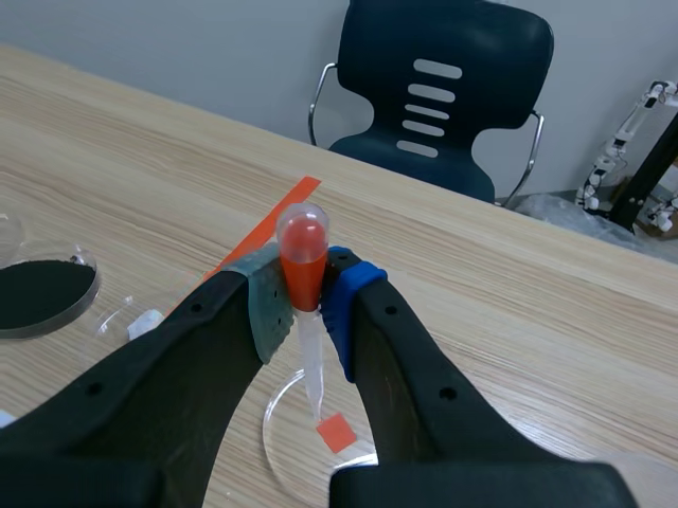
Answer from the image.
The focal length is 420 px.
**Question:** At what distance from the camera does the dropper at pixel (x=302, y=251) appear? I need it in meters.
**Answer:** 0.099 metres

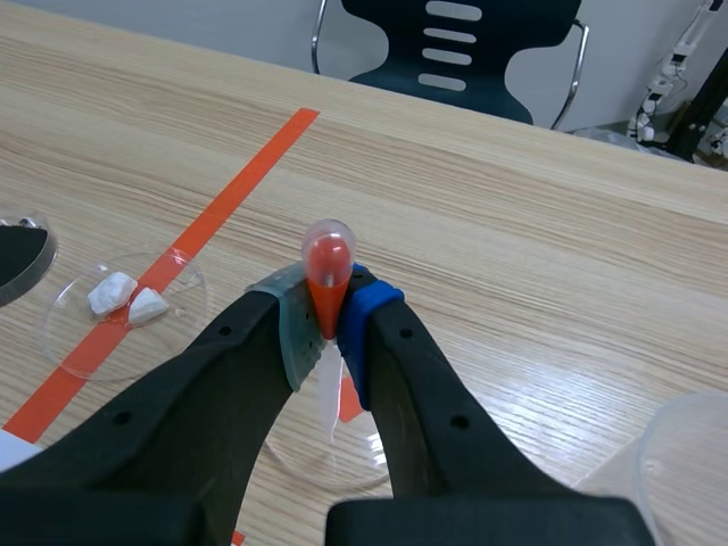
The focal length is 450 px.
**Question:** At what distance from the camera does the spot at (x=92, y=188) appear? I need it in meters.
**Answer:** 0.327 metres

